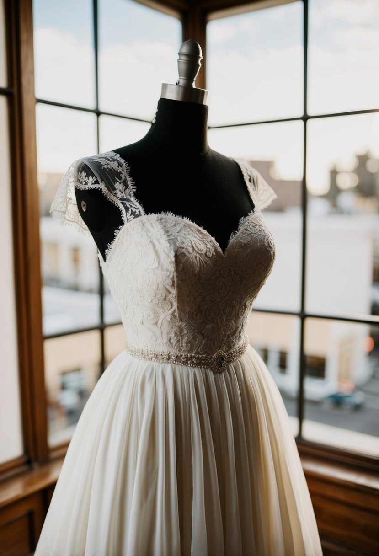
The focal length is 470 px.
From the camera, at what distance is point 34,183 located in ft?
5.05

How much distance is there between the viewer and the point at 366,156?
1855 millimetres

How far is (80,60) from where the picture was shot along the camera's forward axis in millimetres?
1749

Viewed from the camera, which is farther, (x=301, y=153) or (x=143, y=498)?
(x=301, y=153)

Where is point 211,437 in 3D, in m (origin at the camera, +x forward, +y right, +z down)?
(1.08, 0.05, 0.37)

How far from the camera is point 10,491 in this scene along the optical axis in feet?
4.96

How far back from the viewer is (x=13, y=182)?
151cm

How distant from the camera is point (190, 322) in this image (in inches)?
43.5

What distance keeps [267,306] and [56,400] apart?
0.96m

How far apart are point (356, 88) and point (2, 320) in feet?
5.06

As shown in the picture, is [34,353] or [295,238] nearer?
[34,353]

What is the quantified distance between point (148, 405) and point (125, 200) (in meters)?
0.48

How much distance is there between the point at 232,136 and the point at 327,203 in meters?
0.53

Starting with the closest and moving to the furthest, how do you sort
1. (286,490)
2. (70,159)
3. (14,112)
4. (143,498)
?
(143,498)
(286,490)
(14,112)
(70,159)

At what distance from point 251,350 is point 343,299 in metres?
0.79

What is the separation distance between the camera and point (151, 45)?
2.01 metres

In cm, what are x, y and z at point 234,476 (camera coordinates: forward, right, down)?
(110, 11, 47)

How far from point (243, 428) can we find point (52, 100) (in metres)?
1.29

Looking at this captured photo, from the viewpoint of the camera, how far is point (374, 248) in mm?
1837

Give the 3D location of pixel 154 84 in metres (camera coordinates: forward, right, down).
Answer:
(2.06, -0.16, -0.85)

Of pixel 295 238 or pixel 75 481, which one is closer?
pixel 75 481

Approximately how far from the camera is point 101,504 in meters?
1.06

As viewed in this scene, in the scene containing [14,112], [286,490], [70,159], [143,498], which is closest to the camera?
[143,498]
